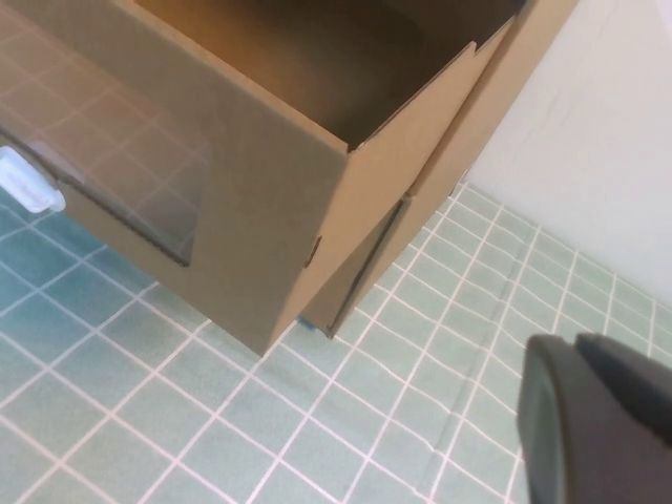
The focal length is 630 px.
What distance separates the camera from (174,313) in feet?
1.46

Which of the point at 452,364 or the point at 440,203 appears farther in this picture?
the point at 440,203

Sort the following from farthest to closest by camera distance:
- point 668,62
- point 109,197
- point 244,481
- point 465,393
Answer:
1. point 668,62
2. point 465,393
3. point 244,481
4. point 109,197

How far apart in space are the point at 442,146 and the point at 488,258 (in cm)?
30.1

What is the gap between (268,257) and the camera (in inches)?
9.67

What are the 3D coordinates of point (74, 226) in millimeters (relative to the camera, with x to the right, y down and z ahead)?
(-185, -29, 466)

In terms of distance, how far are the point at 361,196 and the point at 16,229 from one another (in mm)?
298

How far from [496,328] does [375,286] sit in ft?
0.39

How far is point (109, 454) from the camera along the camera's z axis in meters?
0.36

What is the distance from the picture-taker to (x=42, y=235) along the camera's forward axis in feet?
1.47

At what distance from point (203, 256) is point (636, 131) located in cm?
53.3

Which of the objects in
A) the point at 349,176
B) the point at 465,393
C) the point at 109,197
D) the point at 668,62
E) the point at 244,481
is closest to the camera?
the point at 349,176

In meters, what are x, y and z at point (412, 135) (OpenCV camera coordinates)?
(0.036, -0.055, 0.269)

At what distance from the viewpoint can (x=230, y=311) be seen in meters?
0.28

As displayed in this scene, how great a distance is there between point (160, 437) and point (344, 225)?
0.20 metres

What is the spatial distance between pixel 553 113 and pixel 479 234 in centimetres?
14.8

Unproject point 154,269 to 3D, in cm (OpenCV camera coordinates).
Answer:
(-8.3, 0.2, 30.8)

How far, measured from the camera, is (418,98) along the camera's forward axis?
0.23 meters

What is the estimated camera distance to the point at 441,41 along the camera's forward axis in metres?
0.50

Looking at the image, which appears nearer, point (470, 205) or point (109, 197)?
point (109, 197)

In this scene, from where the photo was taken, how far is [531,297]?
626mm

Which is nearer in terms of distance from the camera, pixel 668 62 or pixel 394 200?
pixel 394 200

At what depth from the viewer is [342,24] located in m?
0.52
